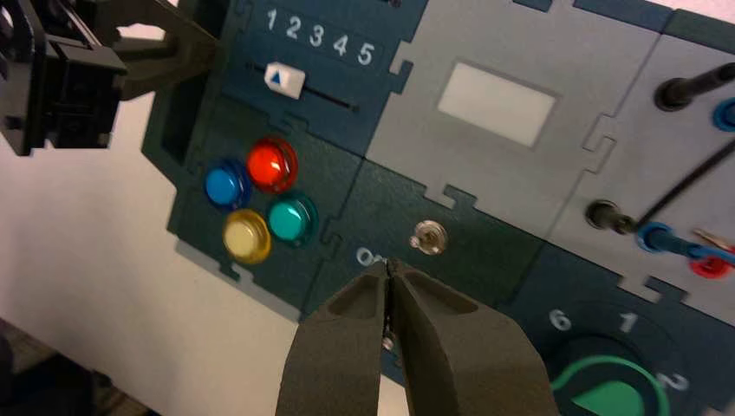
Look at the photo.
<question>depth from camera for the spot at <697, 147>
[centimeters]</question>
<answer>15.6 cm</answer>
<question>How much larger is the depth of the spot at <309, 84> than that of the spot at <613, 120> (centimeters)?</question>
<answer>4.1 cm</answer>
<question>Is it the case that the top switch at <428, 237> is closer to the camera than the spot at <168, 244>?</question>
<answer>Yes</answer>
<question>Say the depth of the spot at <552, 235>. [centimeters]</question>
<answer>17.8 cm</answer>
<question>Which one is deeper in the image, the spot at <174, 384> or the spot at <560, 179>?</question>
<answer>The spot at <174, 384></answer>
